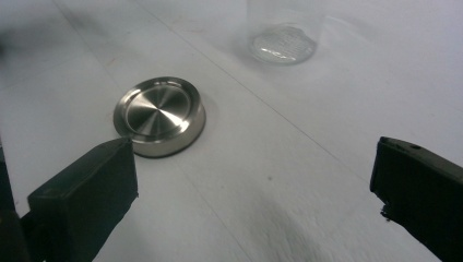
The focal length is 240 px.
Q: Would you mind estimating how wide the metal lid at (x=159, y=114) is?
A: 6.6 cm.
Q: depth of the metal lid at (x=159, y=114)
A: 18.9 cm.
